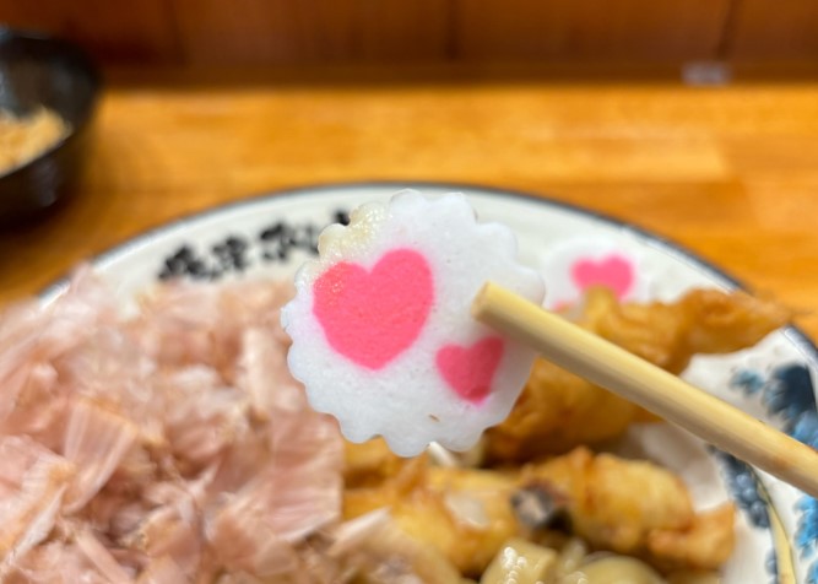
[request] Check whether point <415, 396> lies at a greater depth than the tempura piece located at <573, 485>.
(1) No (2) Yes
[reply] (1) No
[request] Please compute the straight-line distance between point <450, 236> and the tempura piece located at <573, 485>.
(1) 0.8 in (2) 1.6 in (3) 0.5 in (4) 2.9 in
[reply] (4) 2.9 in
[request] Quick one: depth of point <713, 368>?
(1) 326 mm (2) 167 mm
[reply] (1) 326 mm
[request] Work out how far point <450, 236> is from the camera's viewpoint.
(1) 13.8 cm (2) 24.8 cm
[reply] (2) 24.8 cm
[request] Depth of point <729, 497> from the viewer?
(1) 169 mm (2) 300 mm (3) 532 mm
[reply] (2) 300 mm
